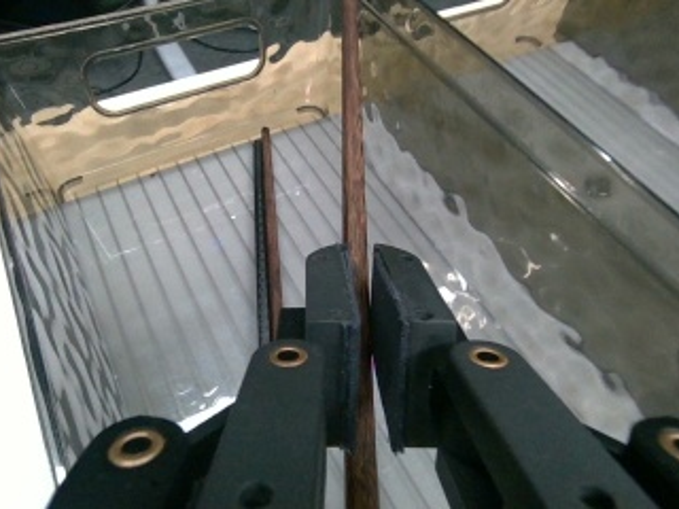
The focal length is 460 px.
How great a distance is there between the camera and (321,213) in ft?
0.739

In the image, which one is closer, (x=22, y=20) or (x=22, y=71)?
(x=22, y=71)

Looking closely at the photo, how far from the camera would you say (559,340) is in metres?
0.176

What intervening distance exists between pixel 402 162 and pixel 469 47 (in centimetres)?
6.0

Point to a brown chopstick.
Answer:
(353, 136)

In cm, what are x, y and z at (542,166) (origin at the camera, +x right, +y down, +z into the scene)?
(6.8, -3.0, 15.8)

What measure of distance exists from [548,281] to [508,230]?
0.079ft

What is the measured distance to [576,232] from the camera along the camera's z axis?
0.503 feet

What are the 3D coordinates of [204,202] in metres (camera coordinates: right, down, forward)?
(-0.066, -0.025, 0.223)

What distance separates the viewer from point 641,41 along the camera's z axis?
283mm

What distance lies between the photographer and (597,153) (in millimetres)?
154

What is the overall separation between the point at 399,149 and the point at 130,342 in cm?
15.0

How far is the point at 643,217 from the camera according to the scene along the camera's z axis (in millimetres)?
146

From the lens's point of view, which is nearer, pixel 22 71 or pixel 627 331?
pixel 627 331

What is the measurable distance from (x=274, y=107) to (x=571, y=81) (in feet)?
0.642

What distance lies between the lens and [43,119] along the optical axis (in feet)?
0.639

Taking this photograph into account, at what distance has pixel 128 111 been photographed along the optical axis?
0.215 meters
